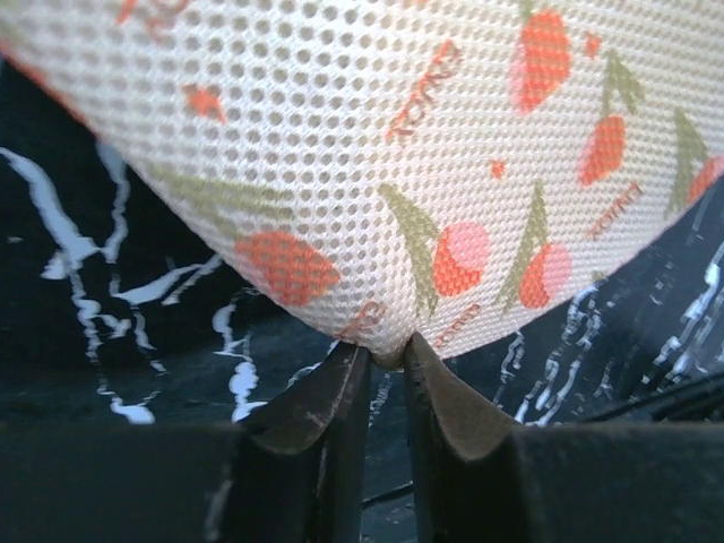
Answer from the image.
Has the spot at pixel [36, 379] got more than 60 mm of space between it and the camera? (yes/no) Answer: yes
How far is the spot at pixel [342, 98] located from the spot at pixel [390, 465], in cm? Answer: approx. 18.6 cm
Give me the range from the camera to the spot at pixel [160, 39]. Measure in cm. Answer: approx. 8.1 cm
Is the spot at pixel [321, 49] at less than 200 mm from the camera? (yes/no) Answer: yes
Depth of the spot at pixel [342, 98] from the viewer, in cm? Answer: approx. 9.4 cm
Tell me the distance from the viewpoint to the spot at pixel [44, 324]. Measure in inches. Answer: approx. 4.9 in
